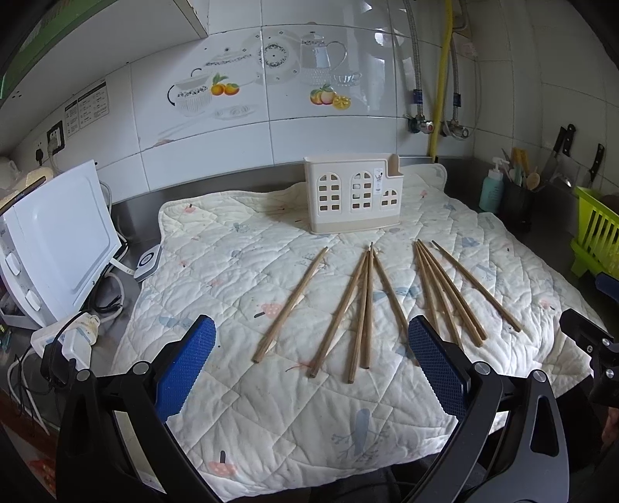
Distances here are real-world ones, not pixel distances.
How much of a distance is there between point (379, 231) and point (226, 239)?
0.31m

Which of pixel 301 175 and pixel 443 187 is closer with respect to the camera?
pixel 301 175

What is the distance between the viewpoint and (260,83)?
17.08 inches

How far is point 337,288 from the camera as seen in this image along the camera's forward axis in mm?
329

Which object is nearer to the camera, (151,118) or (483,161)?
(151,118)

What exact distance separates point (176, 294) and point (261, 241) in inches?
7.59

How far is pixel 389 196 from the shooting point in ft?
1.47

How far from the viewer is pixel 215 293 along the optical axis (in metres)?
0.33

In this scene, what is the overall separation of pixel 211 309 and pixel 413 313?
0.889 ft

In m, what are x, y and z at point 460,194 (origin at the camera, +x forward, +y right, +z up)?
(0.655, 0.485, 0.182)

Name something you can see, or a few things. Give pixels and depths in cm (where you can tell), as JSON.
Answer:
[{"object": "quilted cloth", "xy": [271, 410], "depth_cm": 18.5}, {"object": "cream house-shaped holder", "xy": [352, 197], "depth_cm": 43.4}, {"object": "white appliance", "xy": [58, 248]}]

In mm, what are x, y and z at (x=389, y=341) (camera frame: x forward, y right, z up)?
(248, 88, -105)

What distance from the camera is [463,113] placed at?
547mm

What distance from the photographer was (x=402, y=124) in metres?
0.55

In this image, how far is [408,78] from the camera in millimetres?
479

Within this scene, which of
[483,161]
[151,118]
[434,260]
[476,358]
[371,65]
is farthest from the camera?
[483,161]

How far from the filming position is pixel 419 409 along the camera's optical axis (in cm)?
17.1

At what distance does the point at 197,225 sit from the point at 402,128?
586 mm
